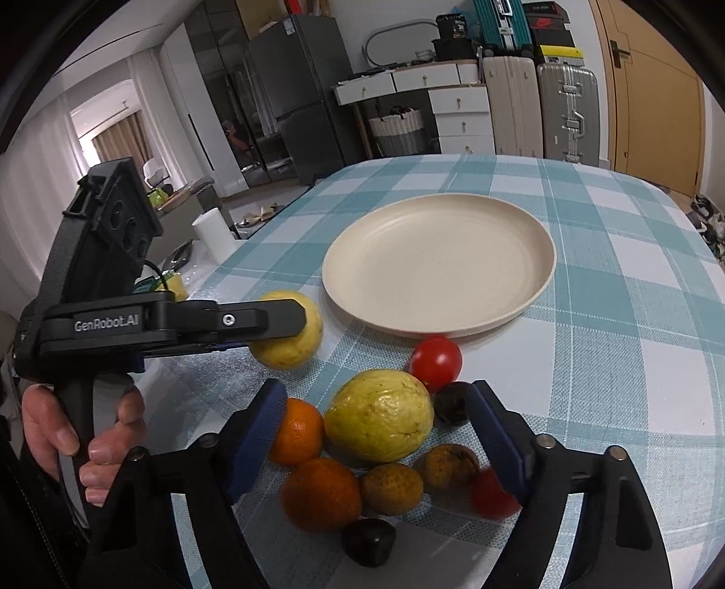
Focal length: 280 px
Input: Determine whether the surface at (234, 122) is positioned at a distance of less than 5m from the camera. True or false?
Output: True
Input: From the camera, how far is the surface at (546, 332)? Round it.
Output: Approx. 16cm
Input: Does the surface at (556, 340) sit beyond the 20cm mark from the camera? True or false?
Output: False
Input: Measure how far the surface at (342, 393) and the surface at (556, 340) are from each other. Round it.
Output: Approx. 14cm
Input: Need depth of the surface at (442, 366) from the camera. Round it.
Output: Approx. 14cm
